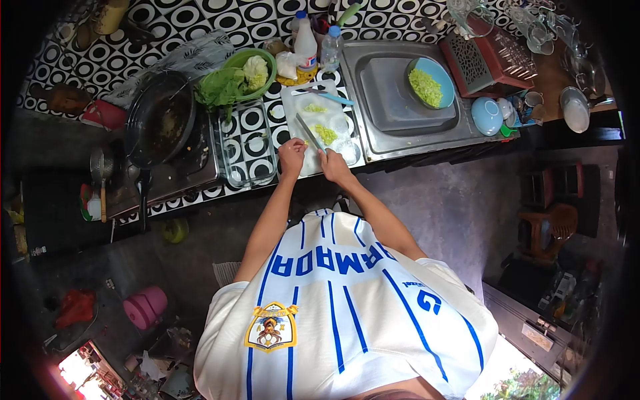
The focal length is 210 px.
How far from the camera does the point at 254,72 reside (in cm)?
58.9

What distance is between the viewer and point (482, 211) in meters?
1.704

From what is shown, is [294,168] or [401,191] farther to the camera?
[401,191]

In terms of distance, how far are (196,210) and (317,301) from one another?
1.483m

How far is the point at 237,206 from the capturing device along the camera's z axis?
1522mm

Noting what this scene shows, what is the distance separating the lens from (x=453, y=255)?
1.600 meters

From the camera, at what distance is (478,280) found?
5.533 ft

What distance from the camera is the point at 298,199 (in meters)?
1.498

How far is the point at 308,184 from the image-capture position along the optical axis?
1539mm

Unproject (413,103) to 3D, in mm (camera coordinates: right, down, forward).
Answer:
(342, -327, 632)

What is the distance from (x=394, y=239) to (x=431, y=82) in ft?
1.947

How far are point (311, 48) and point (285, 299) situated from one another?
0.658 m

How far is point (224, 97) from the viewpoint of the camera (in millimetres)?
502

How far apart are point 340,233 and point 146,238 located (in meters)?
2.049

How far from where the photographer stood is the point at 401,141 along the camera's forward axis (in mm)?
693

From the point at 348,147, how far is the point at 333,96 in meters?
0.192

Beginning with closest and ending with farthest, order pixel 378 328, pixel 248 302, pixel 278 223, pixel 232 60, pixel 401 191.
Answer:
pixel 378 328
pixel 248 302
pixel 278 223
pixel 232 60
pixel 401 191

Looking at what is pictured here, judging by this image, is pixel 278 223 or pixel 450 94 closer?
pixel 278 223

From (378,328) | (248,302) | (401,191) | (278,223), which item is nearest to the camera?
(378,328)

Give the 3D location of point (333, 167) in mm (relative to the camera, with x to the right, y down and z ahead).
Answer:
(42, -76, 584)

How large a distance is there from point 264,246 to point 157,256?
1879 mm

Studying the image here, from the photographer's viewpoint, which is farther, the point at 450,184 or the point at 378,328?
the point at 450,184

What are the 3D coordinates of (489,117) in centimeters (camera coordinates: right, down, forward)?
(77.6, -34.8, 63.9)
